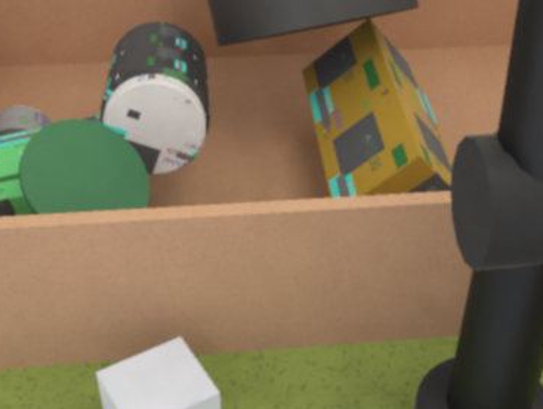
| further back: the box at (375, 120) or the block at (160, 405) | The box |
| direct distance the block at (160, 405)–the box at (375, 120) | 0.269 m |
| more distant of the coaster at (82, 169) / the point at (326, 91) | The point at (326, 91) |
